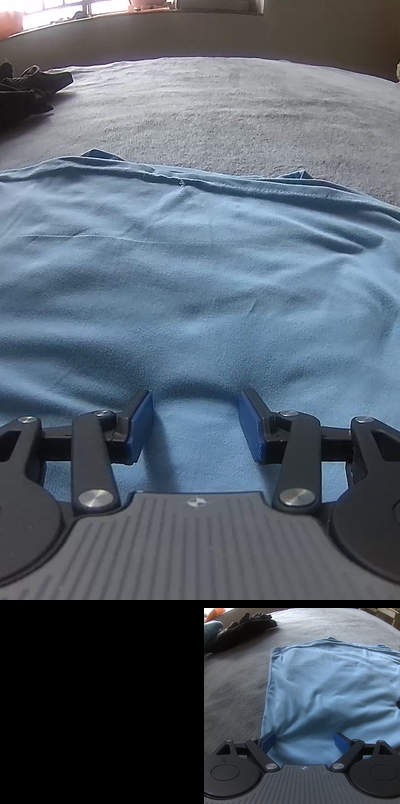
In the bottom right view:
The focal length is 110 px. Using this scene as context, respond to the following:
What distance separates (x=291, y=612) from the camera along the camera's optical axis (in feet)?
1.722

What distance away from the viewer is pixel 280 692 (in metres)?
0.188

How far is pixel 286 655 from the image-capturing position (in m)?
0.239

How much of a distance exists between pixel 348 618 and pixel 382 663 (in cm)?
41.5

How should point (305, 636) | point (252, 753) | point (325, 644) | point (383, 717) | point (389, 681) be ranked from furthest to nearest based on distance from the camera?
1. point (305, 636)
2. point (325, 644)
3. point (389, 681)
4. point (383, 717)
5. point (252, 753)

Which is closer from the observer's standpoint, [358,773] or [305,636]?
[358,773]

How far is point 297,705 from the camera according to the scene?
6.73 inches

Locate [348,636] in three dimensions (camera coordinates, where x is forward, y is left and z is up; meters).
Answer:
(0.304, -0.155, 0.235)

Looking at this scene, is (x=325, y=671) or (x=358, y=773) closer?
(x=358, y=773)

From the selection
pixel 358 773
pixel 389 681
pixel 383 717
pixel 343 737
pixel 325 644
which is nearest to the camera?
pixel 358 773

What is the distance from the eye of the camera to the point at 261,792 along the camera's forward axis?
0.040 m

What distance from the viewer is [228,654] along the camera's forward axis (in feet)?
0.998

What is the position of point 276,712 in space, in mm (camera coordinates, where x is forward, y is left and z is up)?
(170, 39, -10)

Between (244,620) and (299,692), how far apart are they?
441 mm

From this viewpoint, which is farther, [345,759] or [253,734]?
[253,734]

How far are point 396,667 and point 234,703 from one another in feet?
1.346

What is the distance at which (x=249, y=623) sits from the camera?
29.4 cm

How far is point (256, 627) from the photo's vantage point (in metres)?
0.321

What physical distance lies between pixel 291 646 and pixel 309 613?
1.451 ft

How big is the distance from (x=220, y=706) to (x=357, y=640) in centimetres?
42.6

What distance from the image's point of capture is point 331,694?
17.6 cm

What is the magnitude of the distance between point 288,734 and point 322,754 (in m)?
0.054

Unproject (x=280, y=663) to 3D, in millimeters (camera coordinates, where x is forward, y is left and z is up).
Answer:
(226, 47, 90)
